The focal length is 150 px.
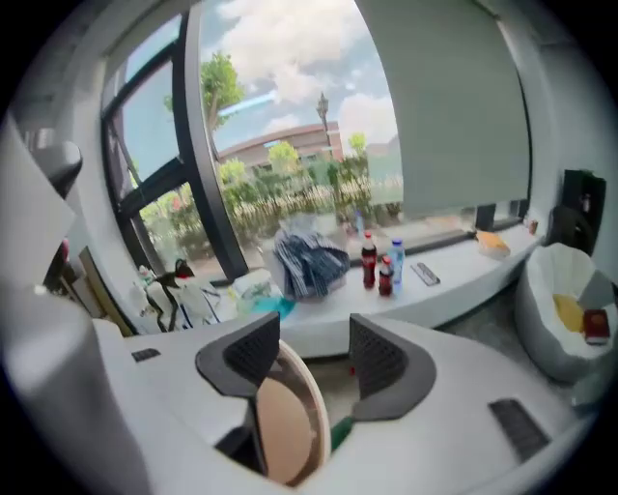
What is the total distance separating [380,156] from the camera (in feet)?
1.81

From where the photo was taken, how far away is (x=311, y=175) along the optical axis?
618 millimetres

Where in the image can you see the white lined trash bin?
(546, 300)

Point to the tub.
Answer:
[285, 425]

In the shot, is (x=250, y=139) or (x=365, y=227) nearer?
(x=250, y=139)

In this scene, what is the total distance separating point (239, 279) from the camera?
0.62 m

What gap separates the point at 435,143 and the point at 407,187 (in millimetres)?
240

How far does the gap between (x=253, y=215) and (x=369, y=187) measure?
22.90 inches

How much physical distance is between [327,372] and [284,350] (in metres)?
0.46

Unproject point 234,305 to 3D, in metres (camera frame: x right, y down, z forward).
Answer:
(-0.390, 0.298, 0.630)

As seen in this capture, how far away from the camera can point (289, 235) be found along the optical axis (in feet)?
1.81

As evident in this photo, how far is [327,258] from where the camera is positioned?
1.677 feet

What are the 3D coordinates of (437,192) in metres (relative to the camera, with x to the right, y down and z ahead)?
(0.551, -0.227, 0.513)

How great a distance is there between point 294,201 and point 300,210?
54 millimetres

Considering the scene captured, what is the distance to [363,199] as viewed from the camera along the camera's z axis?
666 mm

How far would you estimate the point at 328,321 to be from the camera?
0.49 m

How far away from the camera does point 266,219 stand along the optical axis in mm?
713

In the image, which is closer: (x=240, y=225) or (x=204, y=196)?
(x=204, y=196)
